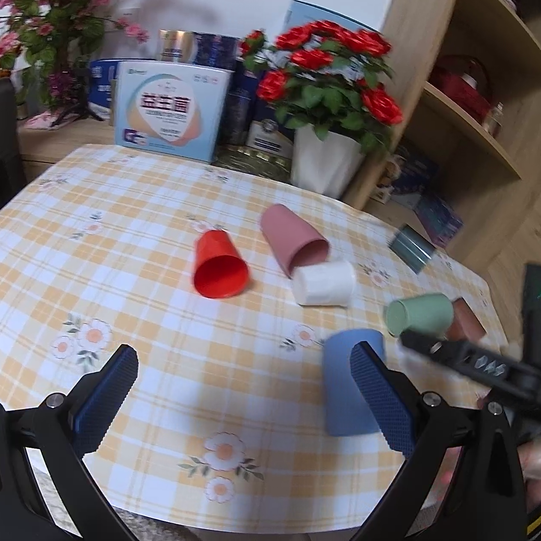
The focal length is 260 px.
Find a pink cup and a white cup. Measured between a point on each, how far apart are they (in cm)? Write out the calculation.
Pink cup: at (294, 242), depth ≈ 33.5 cm
White cup: at (325, 282), depth ≈ 31.2 cm
Offset across the image ≈ 6.1 cm
Depth offset = 33.5 − 31.2 = 2.3 cm
Total distance = √(offset across the image² + depth offset²) = √(6.1² + 2.3²) = 6.5 cm
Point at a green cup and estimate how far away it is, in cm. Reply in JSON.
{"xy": [420, 314], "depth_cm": 31.4}
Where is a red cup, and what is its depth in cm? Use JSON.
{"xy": [219, 265], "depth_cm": 33.8}
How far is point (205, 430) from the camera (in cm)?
21.0
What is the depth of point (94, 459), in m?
0.159
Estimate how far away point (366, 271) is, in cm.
43.3
